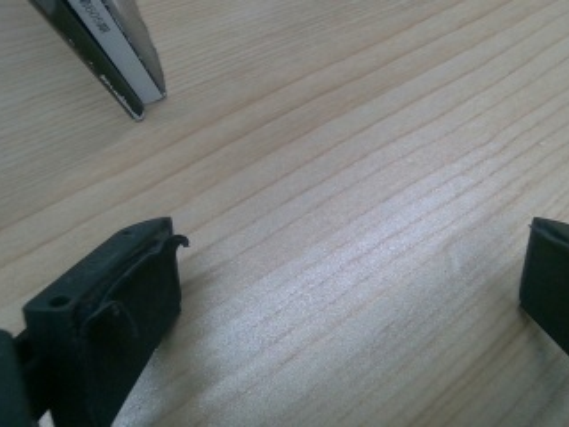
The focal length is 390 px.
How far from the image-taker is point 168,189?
0.386 ft

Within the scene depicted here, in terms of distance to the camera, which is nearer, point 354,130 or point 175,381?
point 175,381

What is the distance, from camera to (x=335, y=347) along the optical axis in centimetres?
9.5

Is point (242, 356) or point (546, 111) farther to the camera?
point (546, 111)

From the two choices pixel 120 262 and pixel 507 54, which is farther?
pixel 507 54

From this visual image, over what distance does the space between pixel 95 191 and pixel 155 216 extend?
0.82 inches

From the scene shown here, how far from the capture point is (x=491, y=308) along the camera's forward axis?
0.321 feet

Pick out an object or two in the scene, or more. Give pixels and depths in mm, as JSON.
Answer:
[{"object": "dark book", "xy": [105, 72], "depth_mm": 112}]

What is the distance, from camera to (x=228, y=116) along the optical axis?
0.130m

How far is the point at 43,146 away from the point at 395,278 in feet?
0.378

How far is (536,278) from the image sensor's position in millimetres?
81

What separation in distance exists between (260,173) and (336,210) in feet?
0.086

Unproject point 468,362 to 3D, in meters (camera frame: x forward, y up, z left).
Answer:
(0.092, -0.037, -0.046)

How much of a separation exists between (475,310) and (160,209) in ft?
0.300

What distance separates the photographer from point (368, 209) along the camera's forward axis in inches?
4.41

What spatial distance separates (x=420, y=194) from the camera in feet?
0.373

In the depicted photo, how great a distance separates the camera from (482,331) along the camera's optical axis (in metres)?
0.095

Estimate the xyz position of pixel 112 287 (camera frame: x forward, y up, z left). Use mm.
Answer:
(67, -12, 29)
